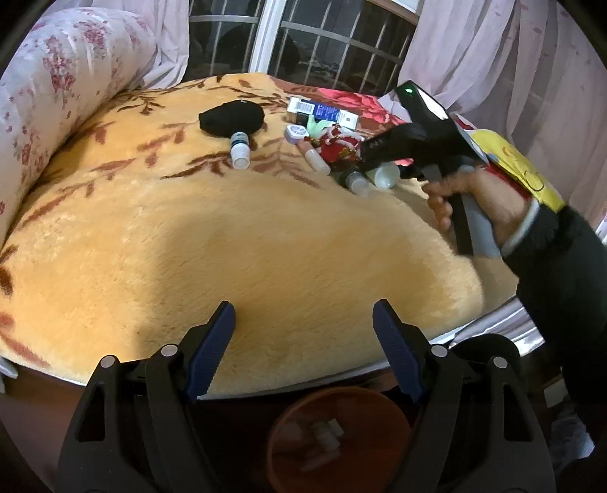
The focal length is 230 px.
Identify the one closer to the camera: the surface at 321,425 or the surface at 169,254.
surface at 169,254
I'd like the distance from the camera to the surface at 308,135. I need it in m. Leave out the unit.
0.325
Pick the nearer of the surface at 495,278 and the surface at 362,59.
surface at 495,278
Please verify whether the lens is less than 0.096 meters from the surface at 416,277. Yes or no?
no
